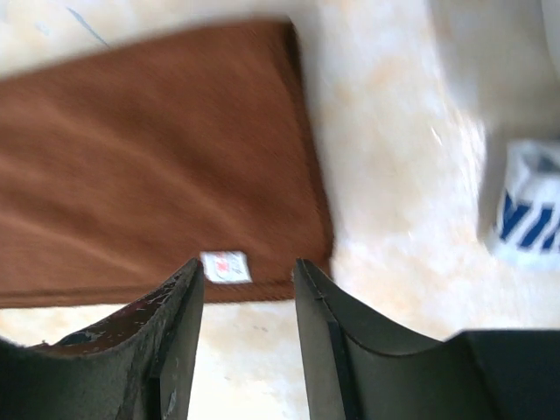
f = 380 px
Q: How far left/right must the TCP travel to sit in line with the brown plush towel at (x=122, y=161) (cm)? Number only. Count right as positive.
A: -7.3
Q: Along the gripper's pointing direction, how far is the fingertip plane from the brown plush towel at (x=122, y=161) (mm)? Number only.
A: 78
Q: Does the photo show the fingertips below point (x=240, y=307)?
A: no
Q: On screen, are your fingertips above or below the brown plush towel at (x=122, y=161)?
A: below
